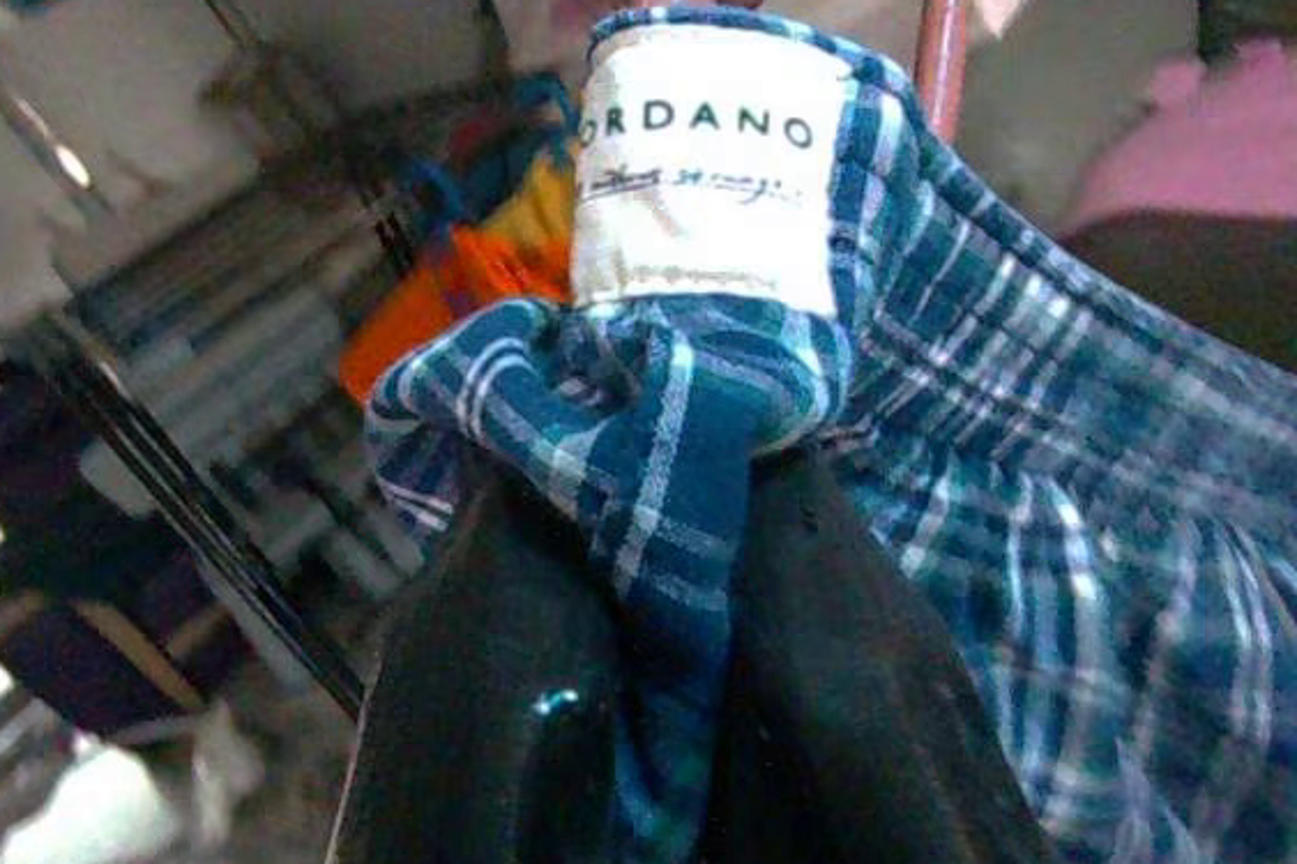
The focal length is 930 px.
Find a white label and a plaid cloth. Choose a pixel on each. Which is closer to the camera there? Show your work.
White label: at (710, 123), depth ≈ 7.6 cm
Plaid cloth: at (1070, 461), depth ≈ 13.2 cm
Depths: 7.6 < 13.2
Answer: white label
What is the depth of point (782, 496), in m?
0.07
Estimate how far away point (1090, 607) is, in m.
0.12
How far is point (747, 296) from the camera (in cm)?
7.4
